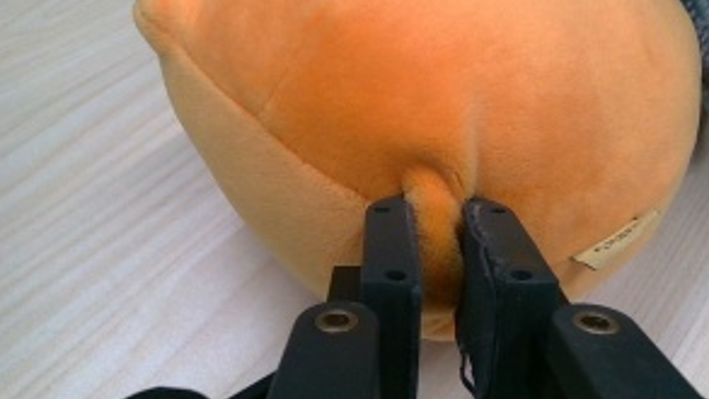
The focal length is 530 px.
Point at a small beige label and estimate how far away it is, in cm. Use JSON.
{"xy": [598, 257], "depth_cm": 11.4}
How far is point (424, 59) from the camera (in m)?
0.093
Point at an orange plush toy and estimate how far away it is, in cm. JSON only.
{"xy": [436, 64], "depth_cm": 9.3}
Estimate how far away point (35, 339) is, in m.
0.155
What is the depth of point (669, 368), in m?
0.061
